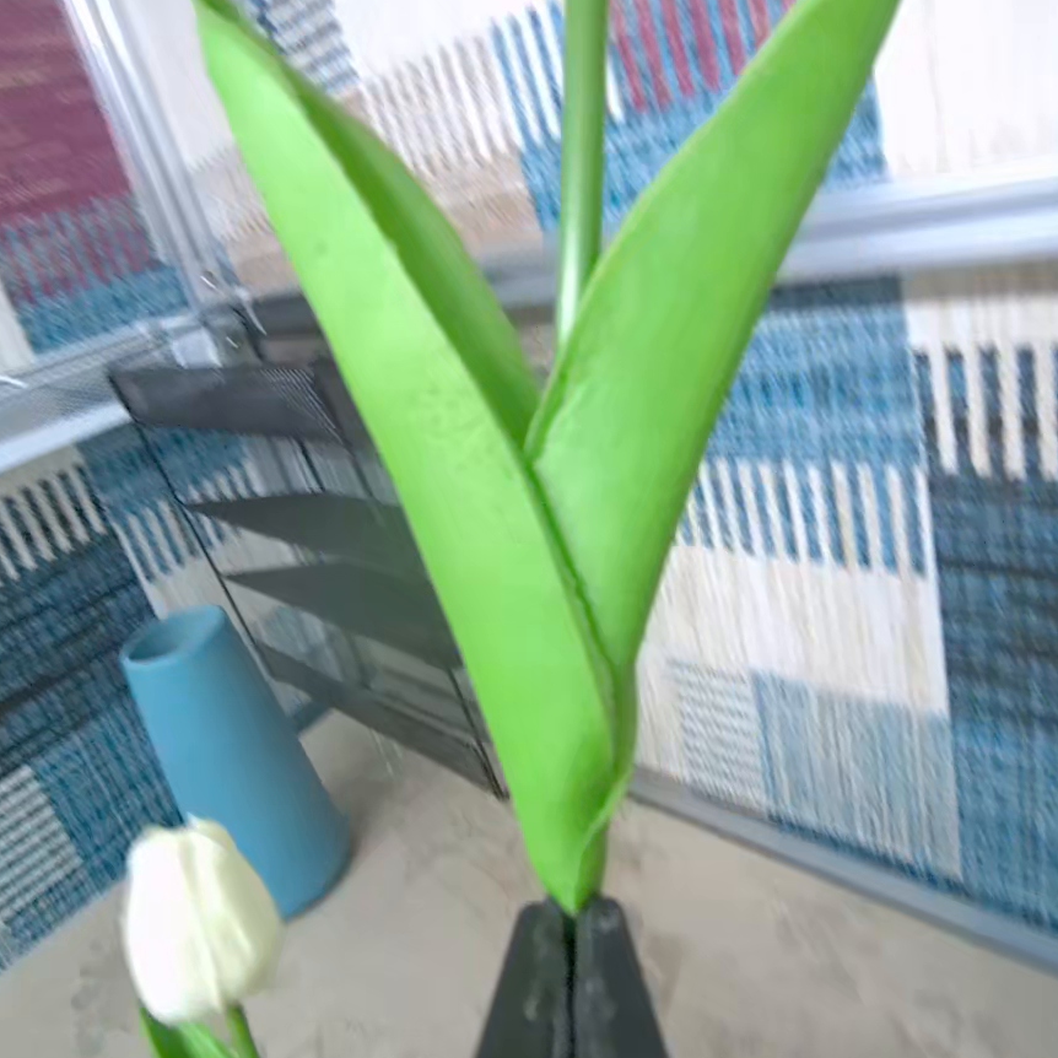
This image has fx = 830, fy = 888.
**Is the right half of the image free of the blue vase?**
Yes.

**With pixel x increasing to the right, is the blue vase's x-coordinate minus the image centre's x positive or negative?**
Negative.

